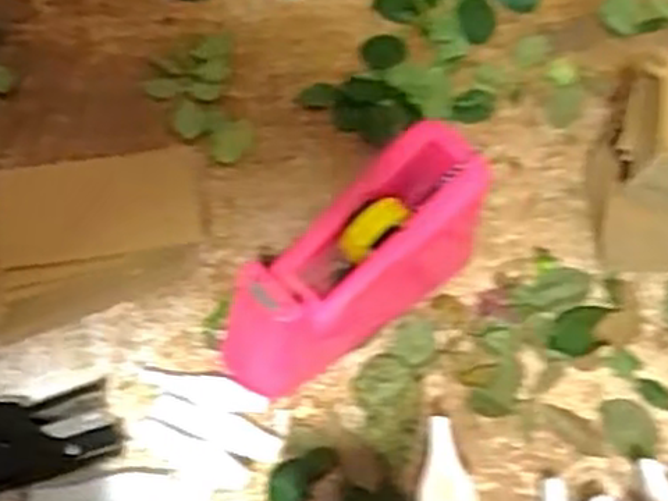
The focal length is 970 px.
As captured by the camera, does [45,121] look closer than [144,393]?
No

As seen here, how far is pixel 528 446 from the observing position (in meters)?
0.655

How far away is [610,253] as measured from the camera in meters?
0.722

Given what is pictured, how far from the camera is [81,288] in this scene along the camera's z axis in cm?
66.6

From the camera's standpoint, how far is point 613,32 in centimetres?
82.6

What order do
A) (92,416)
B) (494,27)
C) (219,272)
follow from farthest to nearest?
(494,27), (219,272), (92,416)

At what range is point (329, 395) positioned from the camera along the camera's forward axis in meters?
0.661

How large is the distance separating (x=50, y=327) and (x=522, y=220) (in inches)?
14.03

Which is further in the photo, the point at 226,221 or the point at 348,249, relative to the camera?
the point at 226,221

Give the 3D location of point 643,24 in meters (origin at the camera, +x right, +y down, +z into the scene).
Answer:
(0.264, -0.193, 0.830)

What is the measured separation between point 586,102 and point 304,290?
1.056ft

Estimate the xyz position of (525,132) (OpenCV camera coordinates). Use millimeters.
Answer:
(153, -94, 777)

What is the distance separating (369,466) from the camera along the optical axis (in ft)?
2.100

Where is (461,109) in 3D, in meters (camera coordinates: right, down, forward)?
(0.101, -0.112, 0.771)

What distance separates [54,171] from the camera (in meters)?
0.674

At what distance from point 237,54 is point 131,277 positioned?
0.691ft

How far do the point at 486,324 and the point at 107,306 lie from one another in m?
0.268

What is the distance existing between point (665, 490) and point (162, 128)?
44.8 centimetres

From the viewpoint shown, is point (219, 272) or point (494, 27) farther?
point (494, 27)

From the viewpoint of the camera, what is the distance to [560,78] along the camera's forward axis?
0.798m

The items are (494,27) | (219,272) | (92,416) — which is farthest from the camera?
(494,27)

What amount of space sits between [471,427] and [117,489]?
0.238 meters

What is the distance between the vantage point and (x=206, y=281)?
0.703 metres
